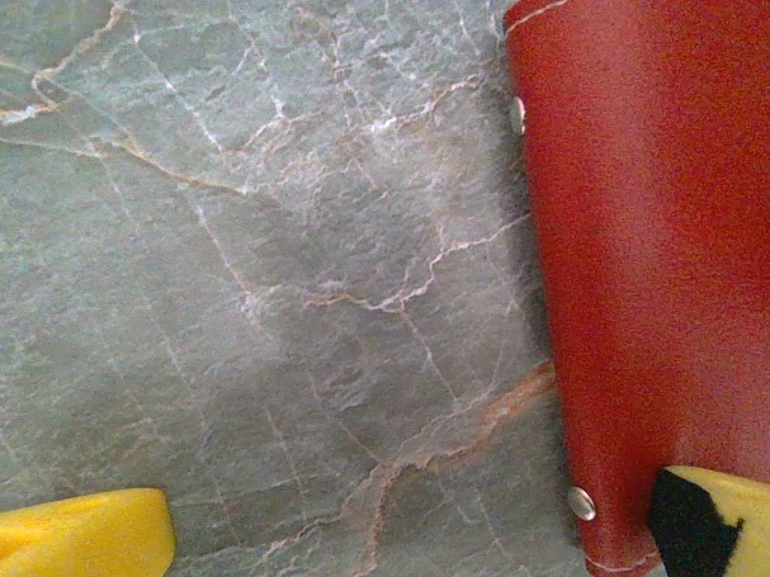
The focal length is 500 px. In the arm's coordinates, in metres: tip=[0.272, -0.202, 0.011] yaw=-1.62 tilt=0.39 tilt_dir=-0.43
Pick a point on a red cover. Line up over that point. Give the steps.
Red cover: pixel (669, 133)
Spot straight below the gripper: (403, 481)
Error right in the picture ≈ 0.040 m
Error up in the picture ≈ 0.062 m
Picture right, in the arm's axes = (cos(yaw), sin(yaw)) = (cos(-1.62), sin(-1.62)) = (-0.049, -0.999)
Picture up, in the arm's axes = (-sin(yaw), cos(yaw)) = (0.999, -0.049)
Move = error right · picture right + error up · picture up = 0.040 · (-0.049, -0.999) + 0.062 · (0.999, -0.049) = (0.060, -0.043) m
Goal = tip + move = (0.272, -0.202) + (0.060, -0.043) = (0.332, -0.245) m
Length of the move = √(0.060² + (-0.043)²) = 0.074 m
Lined up to begin with (within 0.02 m)? 0.074 ≥ 0.02, so no
